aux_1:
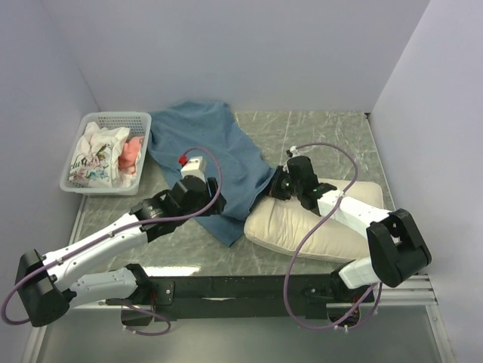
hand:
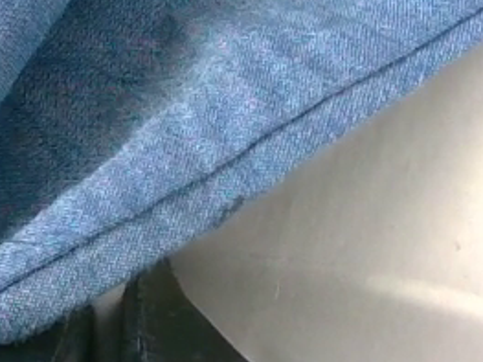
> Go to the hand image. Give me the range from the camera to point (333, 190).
140 millimeters
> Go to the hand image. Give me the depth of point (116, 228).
102 millimeters
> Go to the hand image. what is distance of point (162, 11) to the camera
124 millimeters
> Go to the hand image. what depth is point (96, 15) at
124 millimeters
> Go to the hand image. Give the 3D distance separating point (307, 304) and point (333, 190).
24 millimeters
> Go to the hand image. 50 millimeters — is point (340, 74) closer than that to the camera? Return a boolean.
False
